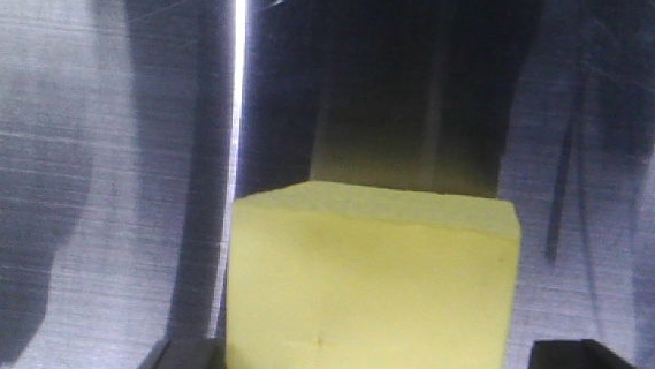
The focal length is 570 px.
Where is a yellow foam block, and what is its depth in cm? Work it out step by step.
Location: (371, 293)
Edge pixels: (226, 326), (500, 362)
Size in pixels = √((500 − 226)² + (362 − 326)²) = 276 px
Real size ≈ 5.2 cm
Depth = focal length × real size / size in pixels = 570 × 5.2 / 276 = 10.7 cm
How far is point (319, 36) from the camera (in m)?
0.168
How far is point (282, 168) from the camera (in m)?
0.176
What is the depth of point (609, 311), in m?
0.176
